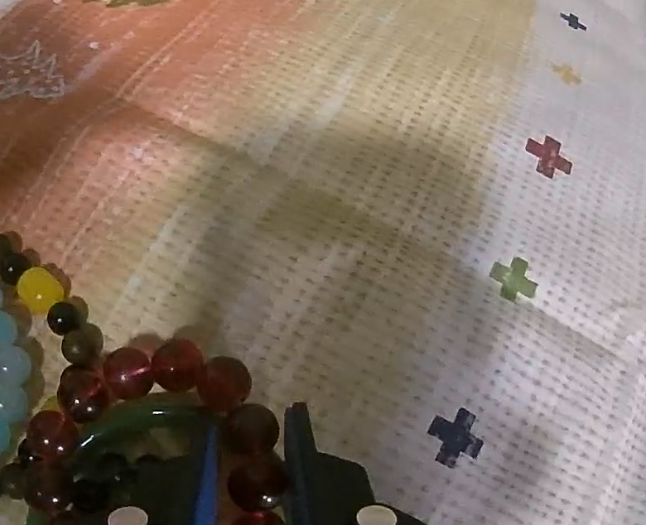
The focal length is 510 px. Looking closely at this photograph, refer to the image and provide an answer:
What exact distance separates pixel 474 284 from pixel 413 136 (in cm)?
5.7

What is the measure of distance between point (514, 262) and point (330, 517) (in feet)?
0.355

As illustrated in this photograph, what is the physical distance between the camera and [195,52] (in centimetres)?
17.5

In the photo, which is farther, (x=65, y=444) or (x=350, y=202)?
(x=350, y=202)

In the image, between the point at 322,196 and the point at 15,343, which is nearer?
the point at 15,343

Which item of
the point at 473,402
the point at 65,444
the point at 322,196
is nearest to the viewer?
the point at 65,444

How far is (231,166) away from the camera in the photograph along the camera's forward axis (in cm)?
15.6

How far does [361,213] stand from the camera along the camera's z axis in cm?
15.6

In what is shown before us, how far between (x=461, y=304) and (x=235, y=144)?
8.6 cm

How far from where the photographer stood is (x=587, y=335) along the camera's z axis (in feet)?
0.489

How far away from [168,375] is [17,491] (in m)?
0.052

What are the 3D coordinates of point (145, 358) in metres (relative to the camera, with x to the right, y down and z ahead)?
(-0.044, 0.024, 0.121)

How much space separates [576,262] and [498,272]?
0.033 metres

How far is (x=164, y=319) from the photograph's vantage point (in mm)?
132

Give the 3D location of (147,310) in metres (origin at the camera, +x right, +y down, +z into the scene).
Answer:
(-0.048, 0.013, 0.133)

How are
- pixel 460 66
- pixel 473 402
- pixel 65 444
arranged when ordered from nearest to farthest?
pixel 65 444 → pixel 473 402 → pixel 460 66

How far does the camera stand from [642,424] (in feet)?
0.455

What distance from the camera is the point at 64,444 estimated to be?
0.349 ft

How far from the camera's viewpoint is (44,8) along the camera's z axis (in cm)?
17.6

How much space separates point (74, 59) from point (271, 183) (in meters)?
0.094

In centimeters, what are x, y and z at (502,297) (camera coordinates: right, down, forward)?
(5.5, 1.0, 15.0)

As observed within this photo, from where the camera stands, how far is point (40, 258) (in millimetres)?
133

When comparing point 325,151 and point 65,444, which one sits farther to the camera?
point 325,151
